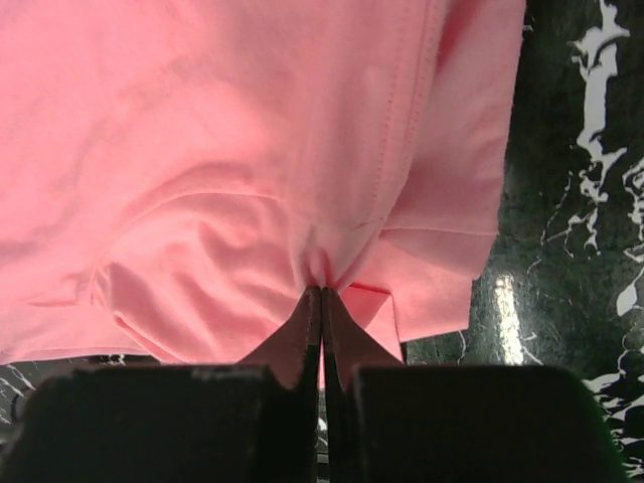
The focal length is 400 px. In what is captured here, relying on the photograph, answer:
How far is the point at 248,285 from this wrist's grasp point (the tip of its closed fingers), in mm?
46

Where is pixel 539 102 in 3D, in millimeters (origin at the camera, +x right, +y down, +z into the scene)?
(66, -44, 121)

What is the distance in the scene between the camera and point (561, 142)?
0.413 ft

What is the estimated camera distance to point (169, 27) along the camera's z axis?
0.435 feet

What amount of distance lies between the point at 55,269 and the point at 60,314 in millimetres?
49

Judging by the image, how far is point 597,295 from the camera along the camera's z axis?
6.15 inches

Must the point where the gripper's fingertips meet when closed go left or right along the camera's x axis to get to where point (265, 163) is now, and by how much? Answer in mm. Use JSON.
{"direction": "left", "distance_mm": 22}

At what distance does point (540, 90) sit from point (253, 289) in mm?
134

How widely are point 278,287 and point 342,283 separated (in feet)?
0.125

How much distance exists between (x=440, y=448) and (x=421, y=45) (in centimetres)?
11.3

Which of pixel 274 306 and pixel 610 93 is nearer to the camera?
pixel 610 93

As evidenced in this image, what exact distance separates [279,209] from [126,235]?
0.084m

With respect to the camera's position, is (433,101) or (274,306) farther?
(274,306)

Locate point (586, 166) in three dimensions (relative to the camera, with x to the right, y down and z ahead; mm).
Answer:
(85, -26, 128)

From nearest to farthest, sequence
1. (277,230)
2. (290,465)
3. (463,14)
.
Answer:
(290,465), (463,14), (277,230)

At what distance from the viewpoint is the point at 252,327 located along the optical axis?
19.7 cm

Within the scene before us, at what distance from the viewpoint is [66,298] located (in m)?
0.237

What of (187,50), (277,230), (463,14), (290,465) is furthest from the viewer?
(277,230)

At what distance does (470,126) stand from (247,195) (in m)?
0.089

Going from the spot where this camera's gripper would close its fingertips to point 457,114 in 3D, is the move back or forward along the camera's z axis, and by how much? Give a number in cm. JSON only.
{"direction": "back", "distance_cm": 2.4}

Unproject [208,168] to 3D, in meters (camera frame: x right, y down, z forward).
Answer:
(-0.048, -0.032, 0.161)

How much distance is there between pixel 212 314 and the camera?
198mm

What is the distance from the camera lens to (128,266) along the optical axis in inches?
8.04

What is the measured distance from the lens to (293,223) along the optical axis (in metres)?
0.153

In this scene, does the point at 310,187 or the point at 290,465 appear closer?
the point at 290,465

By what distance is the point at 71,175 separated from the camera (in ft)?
0.595

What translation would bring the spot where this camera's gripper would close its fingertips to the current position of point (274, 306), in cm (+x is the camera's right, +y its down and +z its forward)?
(-2.2, 0.9, 3.3)
